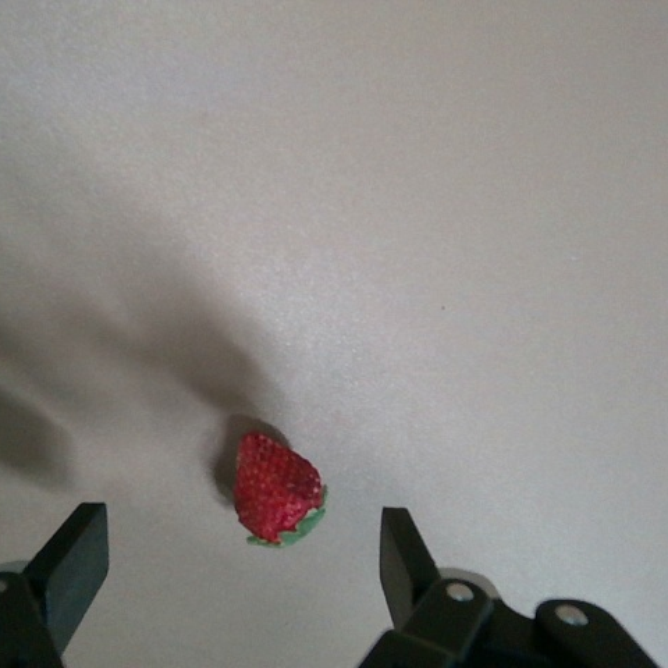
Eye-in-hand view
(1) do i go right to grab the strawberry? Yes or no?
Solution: yes
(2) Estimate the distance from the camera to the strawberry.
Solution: It's about 168 mm away.
